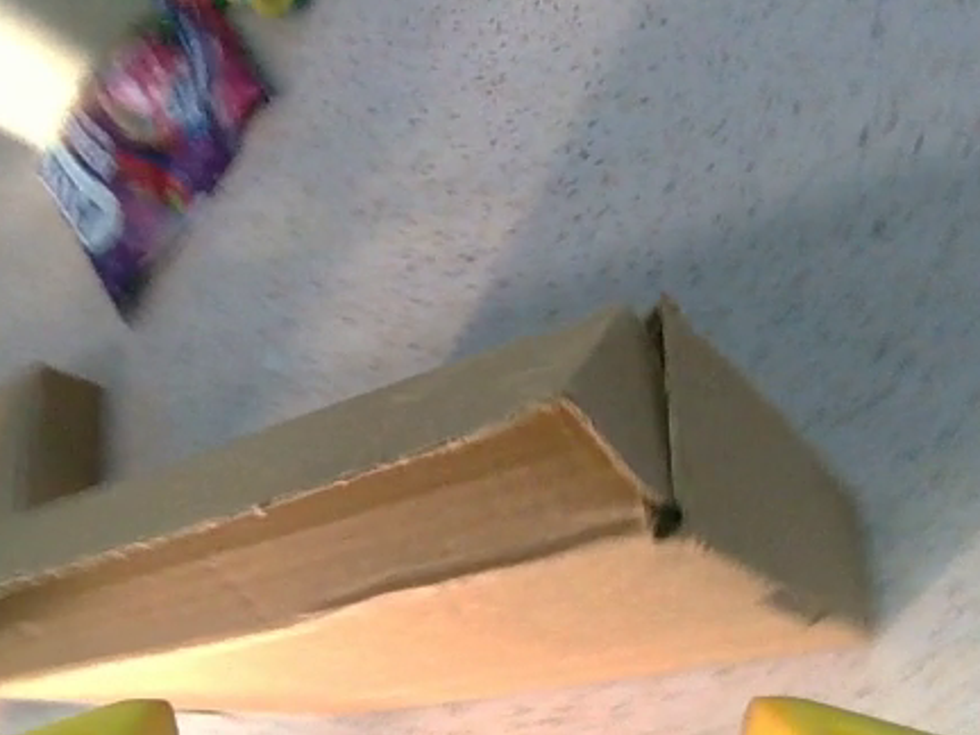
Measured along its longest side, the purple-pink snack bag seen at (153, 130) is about 137 millimetres.
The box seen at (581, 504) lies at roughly 139 millimetres from the camera.
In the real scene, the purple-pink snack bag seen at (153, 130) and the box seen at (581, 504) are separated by 401 millimetres, point to point.
